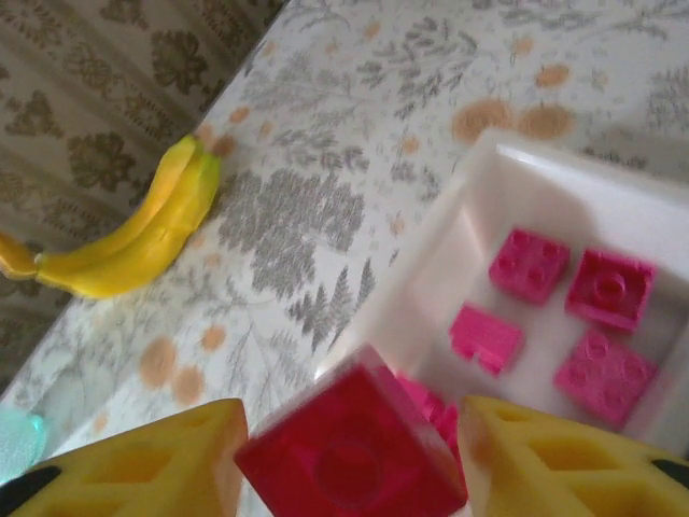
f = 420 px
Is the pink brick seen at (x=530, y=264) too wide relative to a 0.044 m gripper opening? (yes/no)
No.

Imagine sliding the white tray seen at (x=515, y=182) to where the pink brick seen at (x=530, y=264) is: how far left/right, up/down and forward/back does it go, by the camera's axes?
0.018 m right, 0.039 m down, 0.026 m forward.

